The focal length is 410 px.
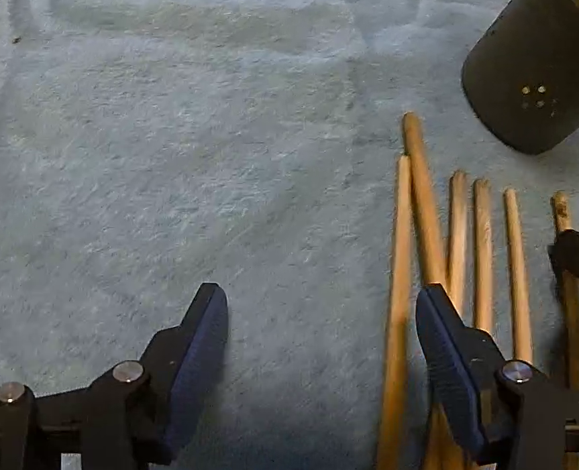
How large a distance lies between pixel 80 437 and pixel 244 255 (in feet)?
0.294

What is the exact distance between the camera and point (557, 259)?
16.9 cm

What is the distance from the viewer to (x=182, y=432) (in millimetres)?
79

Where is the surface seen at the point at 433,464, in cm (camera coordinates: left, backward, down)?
(-5.1, -12.9, 8.7)

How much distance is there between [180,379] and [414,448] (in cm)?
9.7

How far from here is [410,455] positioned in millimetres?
133

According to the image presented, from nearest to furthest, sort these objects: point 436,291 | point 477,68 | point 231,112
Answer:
1. point 436,291
2. point 231,112
3. point 477,68

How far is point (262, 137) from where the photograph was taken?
0.166 meters

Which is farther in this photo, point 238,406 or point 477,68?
point 477,68

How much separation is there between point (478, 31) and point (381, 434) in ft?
0.798

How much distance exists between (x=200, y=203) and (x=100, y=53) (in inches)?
3.59

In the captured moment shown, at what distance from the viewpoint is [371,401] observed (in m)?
0.138

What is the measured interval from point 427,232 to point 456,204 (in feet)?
0.075

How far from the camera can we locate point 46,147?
14.4 centimetres

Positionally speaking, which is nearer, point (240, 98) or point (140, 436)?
point (140, 436)

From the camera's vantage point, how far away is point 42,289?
127mm

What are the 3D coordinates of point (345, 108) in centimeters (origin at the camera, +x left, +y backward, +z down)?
(-2.5, -17.9, -5.7)

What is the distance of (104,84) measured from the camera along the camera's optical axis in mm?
159

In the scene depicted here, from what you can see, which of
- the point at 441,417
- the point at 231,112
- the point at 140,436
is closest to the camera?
the point at 140,436

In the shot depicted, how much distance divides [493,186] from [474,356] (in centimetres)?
12.5

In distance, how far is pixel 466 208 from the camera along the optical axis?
0.552 ft

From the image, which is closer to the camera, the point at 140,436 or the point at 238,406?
the point at 140,436

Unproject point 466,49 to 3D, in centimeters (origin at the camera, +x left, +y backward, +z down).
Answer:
(-10.7, -21.5, -11.1)
